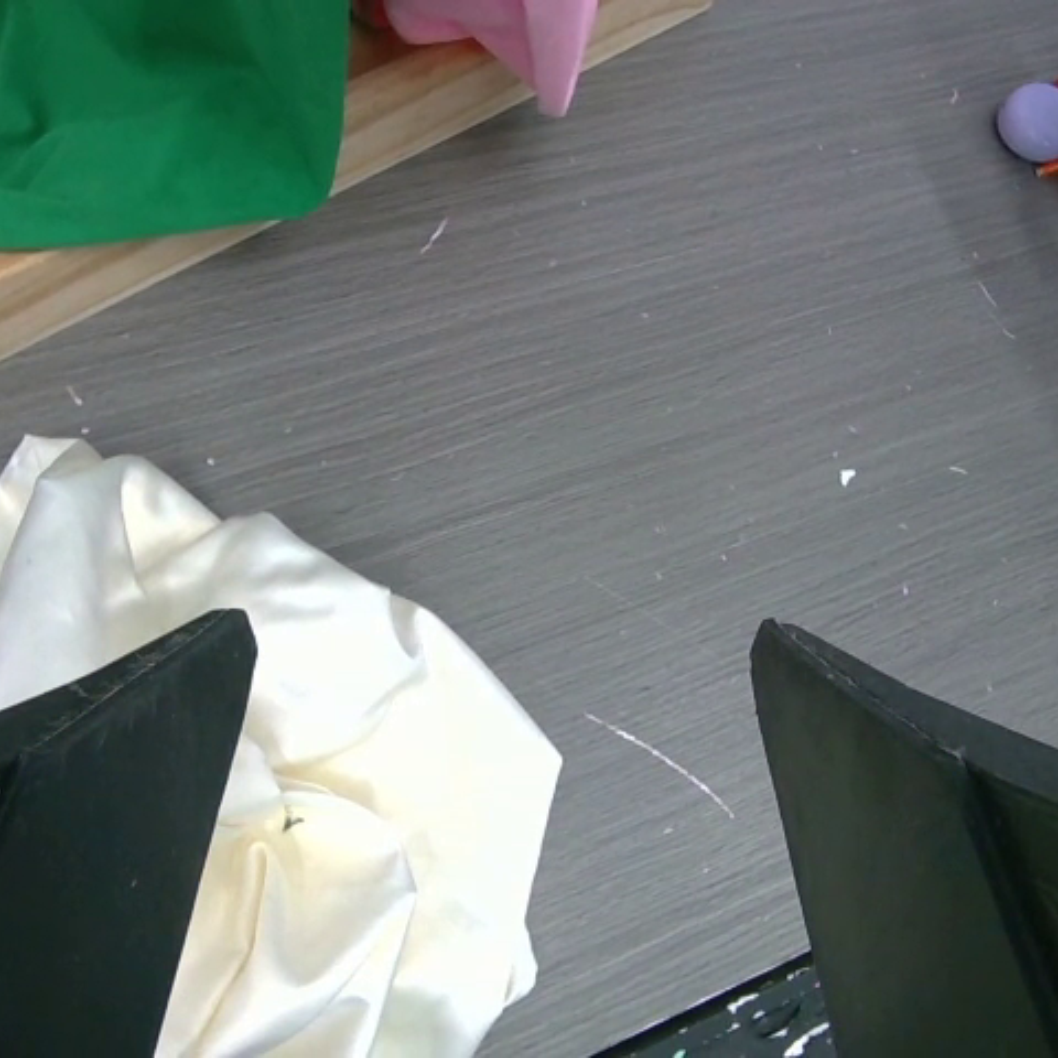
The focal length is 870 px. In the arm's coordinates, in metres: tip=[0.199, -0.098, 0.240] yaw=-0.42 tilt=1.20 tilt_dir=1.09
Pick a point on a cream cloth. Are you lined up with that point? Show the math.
Cream cloth: at (358, 926)
Going straight down, the gripper lands at: (421, 728)
Offset right in the image ≈ -0.020 m
Offset up in the image ≈ -0.068 m
Image right, in the arm's axes = (cos(yaw), sin(yaw)) = (cos(-0.42), sin(-0.42)) = (0.913, -0.408)
Image up, in the arm's axes = (-sin(yaw), cos(yaw)) = (0.408, 0.913)
Move = offset right * image right + offset up * image up = -0.020 * (0.913, -0.408) + (-0.068) * (0.408, 0.913) = (-0.046, -0.054) m
New position = tip + move = (0.199, -0.098) + (-0.046, -0.054) = (0.153, -0.152) m
Distance to move = sqrt((-0.046)^2 + (-0.054)^2) = 0.071 m
Lined up (within 0.02 m)? 0.071 >= 0.02, so no
